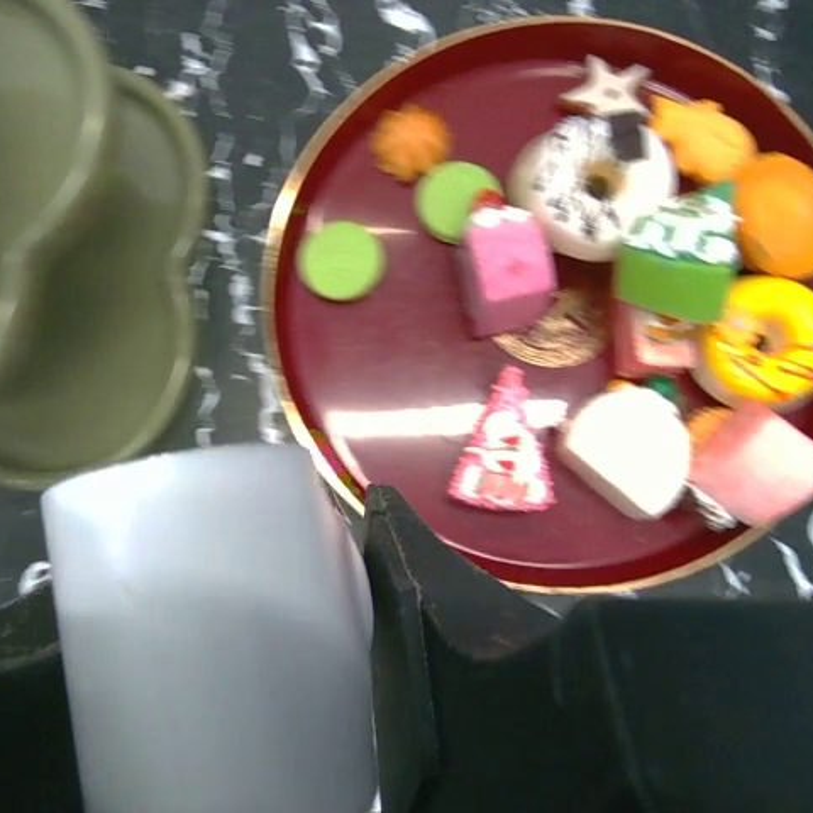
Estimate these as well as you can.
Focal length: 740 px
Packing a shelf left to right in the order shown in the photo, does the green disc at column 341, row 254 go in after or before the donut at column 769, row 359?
Before
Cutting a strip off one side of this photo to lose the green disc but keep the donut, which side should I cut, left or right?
Left
